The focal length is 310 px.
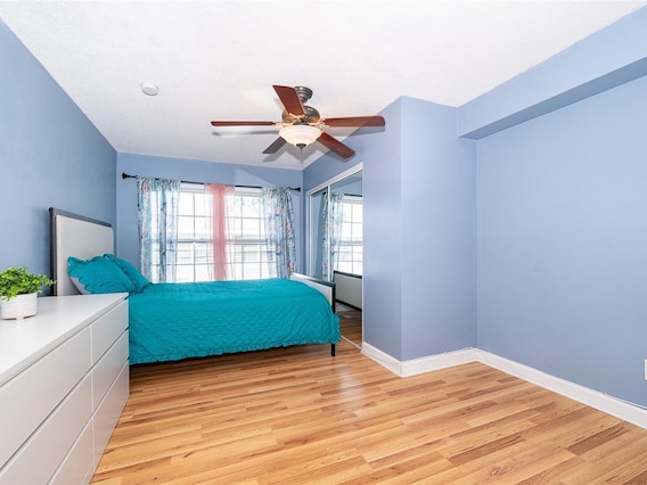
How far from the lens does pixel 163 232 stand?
4.48m

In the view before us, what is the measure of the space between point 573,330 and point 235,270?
13.7 feet

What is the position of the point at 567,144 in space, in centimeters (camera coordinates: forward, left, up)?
(223, -183, 74)

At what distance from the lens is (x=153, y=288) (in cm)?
340

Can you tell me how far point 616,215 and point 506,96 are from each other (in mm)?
1204

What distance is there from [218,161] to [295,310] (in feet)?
9.69

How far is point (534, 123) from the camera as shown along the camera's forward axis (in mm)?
2456

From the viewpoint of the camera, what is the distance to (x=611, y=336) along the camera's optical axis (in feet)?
6.50

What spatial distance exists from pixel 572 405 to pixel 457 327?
0.98 m

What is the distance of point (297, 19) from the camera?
5.78 ft

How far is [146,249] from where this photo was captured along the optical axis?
4.40m

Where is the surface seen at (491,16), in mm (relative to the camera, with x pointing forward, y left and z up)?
(1734, -972, 1306)

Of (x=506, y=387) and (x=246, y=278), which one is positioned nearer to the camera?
(x=506, y=387)

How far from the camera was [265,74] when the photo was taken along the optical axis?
2335 mm

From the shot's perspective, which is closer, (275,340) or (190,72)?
(190,72)

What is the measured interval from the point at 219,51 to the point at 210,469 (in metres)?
2.48

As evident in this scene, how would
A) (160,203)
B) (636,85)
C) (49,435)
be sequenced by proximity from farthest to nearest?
(160,203), (636,85), (49,435)

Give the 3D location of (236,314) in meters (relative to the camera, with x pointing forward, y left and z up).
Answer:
(2.72, 0.76, -0.63)

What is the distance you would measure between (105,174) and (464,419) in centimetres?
447

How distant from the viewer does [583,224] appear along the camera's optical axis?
213cm

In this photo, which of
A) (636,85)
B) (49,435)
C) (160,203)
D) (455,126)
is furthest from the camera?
(160,203)

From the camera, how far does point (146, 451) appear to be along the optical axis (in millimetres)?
1716
